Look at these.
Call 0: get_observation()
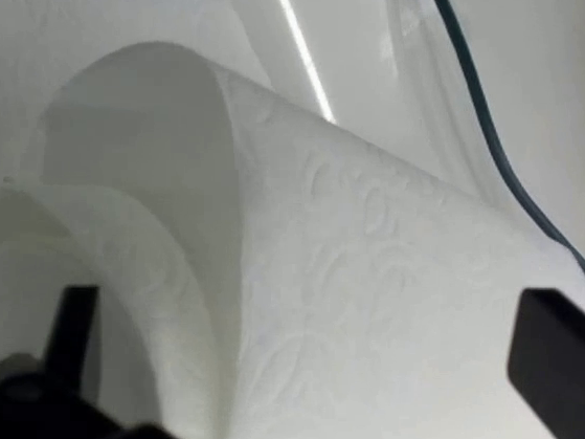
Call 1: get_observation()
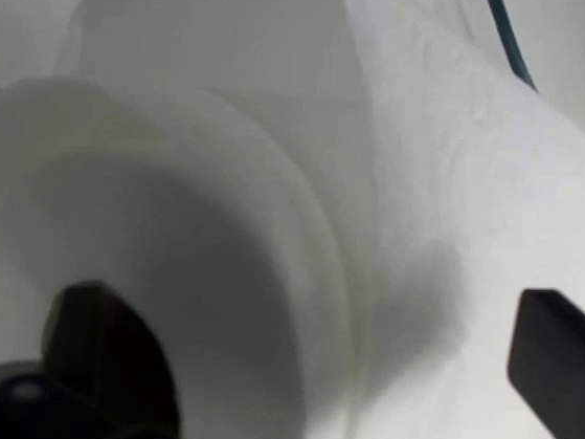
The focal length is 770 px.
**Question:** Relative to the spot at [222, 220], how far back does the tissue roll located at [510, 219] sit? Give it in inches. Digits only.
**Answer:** 2.9

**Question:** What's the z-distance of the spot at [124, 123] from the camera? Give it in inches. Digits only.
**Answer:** 5.4

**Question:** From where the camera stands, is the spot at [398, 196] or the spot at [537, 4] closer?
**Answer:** spot at [398, 196]

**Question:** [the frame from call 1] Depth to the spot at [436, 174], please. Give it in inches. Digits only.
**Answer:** 6.8

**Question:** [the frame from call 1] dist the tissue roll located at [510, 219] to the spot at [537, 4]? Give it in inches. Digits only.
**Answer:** 21.0

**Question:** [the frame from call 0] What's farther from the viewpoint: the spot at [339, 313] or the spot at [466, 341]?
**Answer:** spot at [466, 341]

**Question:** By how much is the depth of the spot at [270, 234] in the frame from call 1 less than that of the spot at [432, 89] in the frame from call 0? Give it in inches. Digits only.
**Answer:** 16.7

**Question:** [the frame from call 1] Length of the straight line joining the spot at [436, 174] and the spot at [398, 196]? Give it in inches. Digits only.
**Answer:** 0.8

